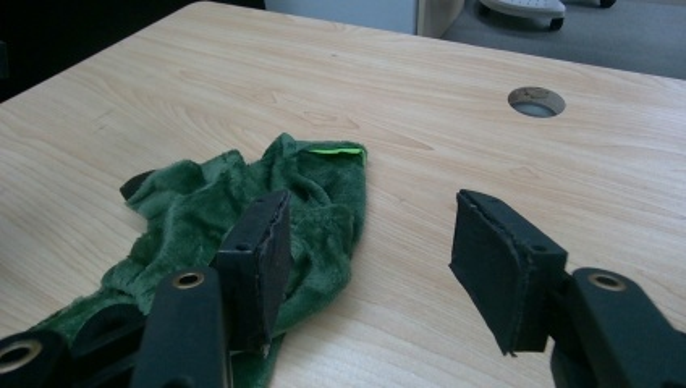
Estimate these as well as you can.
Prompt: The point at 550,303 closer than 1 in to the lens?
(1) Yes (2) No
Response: 2

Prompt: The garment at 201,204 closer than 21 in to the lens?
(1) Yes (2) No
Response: 1

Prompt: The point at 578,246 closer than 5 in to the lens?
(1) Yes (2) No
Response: 2

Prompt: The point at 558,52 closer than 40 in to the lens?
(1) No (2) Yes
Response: 1

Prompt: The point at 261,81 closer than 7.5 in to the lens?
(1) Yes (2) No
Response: 2

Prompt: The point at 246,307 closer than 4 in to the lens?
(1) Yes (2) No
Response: 1

